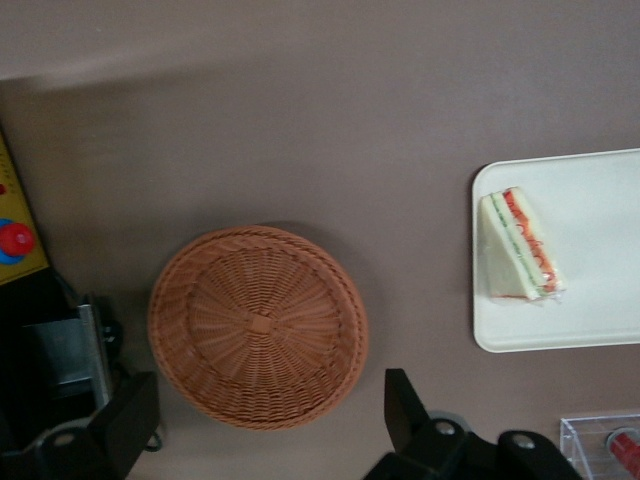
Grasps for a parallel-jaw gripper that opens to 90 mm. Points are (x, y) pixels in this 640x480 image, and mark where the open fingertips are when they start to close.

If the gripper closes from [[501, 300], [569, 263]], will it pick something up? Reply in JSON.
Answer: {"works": true}

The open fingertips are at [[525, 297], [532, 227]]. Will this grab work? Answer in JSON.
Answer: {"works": false, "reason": "slips"}

